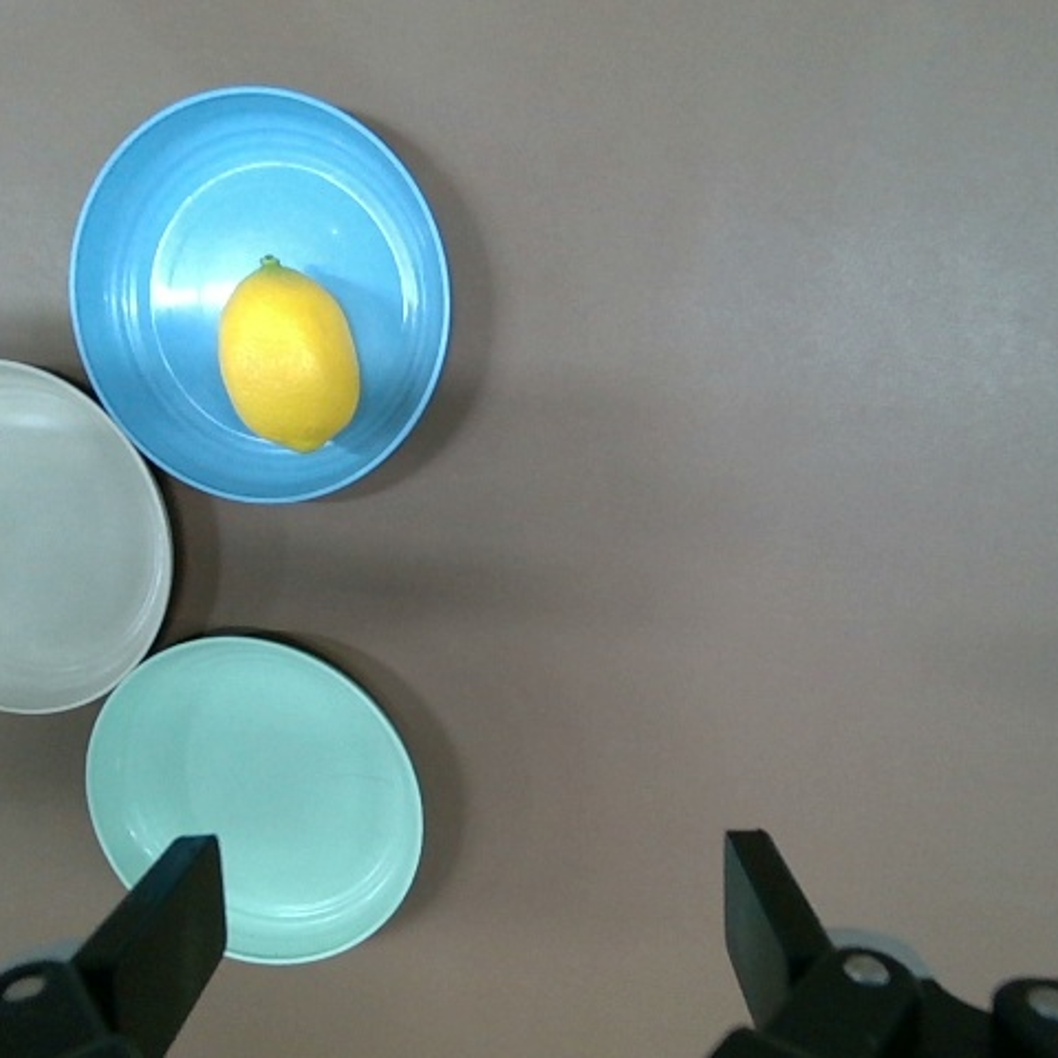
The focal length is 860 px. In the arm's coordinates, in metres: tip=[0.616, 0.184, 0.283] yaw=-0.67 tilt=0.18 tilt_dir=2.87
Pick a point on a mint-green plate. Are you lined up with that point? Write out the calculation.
Mint-green plate: pixel (241, 739)
Spot straight below the gripper: (598, 547)
Offset right in the picture ≈ -0.200 m
Offset up in the picture ≈ -0.114 m
Picture right, in the arm's axes = (cos(yaw), sin(yaw)) = (cos(-0.67), sin(-0.67)) = (0.784, -0.621)
Picture up, in the arm's axes = (-sin(yaw), cos(yaw)) = (0.621, 0.784)
Move = offset right * picture right + offset up * picture up = -0.200 * (0.784, -0.621) + (-0.114) * (0.621, 0.784) = (-0.228, 0.035) m
New position = tip + move = (0.616, 0.184) + (-0.228, 0.035) = (0.388, 0.219) m
Length of the move = sqrt((-0.228)^2 + 0.035^2) = 0.231 m
Lined up (within 0.02 m)? 0.231 >= 0.02, so no
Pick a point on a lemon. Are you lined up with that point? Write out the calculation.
Lemon: pixel (289, 364)
Spot straight below the gripper: (598, 547)
Offset right in the picture ≈ -0.132 m
Offset up in the picture ≈ 0.093 m
Picture right, in the arm's axes = (cos(yaw), sin(yaw)) = (cos(-0.67), sin(-0.67)) = (0.784, -0.621)
Picture up, in the arm's axes = (-sin(yaw), cos(yaw)) = (0.621, 0.784)
Move = offset right * picture right + offset up * picture up = -0.132 * (0.784, -0.621) + 0.093 * (0.621, 0.784) = (-0.046, 0.155) m
New position = tip + move = (0.616, 0.184) + (-0.046, 0.155) = (0.570, 0.339) m
Length of the move = sqrt((-0.046)^2 + 0.155^2) = 0.162 m
Lined up (within 0.02 m)? 0.162 >= 0.02, so no
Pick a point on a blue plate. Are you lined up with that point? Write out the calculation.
Blue plate: pixel (234, 177)
Spot straight below the gripper: (598, 547)
Offset right in the picture ≈ -0.182 m
Offset up in the picture ≈ 0.186 m
Picture right, in the arm's axes = (cos(yaw), sin(yaw)) = (cos(-0.67), sin(-0.67)) = (0.784, -0.621)
Picture up, in the arm's axes = (-sin(yaw), cos(yaw)) = (0.621, 0.784)
Move = offset right * picture right + offset up * picture up = -0.182 * (0.784, -0.621) + 0.186 * (0.621, 0.784) = (-0.027, 0.259) m
New position = tip + move = (0.616, 0.184) + (-0.027, 0.259) = (0.589, 0.443) m
Length of the move = sqrt((-0.027)^2 + 0.259^2) = 0.260 m
Lined up (within 0.02 m)? 0.260 >= 0.02, so no
